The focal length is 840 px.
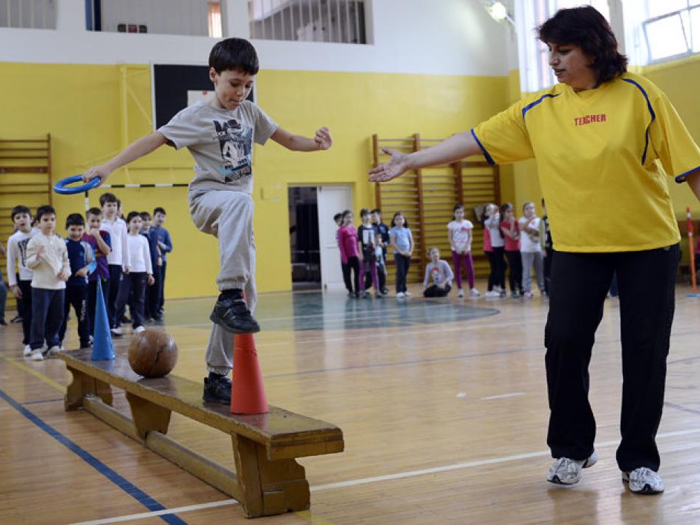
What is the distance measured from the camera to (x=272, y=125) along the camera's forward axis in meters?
3.64

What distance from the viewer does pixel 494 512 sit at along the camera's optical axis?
105 inches

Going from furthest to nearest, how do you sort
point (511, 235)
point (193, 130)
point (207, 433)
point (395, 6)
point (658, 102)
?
point (395, 6) > point (511, 235) > point (207, 433) > point (193, 130) > point (658, 102)

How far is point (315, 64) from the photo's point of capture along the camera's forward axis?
1748 centimetres

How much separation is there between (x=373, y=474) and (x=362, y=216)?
11.4 m

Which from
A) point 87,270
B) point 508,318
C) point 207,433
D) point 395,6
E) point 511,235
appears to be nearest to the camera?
point 207,433

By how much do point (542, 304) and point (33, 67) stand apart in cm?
1023

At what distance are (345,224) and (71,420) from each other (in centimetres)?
965

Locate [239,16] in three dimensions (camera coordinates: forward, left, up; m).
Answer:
(16.53, 2.18, 4.84)

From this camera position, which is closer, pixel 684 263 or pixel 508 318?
pixel 508 318

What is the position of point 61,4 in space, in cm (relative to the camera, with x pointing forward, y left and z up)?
(1547, 529, 473)

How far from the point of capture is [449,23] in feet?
61.0

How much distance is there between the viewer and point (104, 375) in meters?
4.45

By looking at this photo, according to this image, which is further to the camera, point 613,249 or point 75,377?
point 75,377

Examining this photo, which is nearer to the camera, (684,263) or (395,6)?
(684,263)

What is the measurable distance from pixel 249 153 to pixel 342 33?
49.9 ft

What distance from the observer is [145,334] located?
167 inches

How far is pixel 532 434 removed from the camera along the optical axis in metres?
3.83

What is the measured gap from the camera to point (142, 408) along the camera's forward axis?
161 inches

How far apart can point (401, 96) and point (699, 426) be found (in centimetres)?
1509

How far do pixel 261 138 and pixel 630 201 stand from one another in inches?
63.5

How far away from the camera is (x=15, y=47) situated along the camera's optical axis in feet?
50.2

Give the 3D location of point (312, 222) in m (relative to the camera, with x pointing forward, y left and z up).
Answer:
(19.68, 0.89, 0.94)
